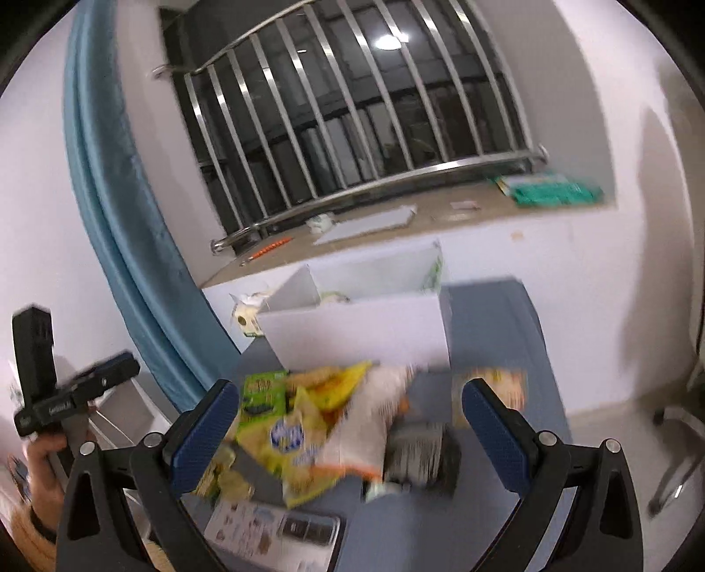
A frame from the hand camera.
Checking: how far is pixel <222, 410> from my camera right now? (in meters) It's 0.087 m away.
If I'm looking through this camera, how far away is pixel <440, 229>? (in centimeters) That's 49.3 cm.
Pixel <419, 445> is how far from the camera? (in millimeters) The camera is 203 mm from pixel <419, 445>.
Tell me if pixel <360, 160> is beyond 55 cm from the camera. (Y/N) Y
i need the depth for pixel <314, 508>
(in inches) 8.6 in, roughly.
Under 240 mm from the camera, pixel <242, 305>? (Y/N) N
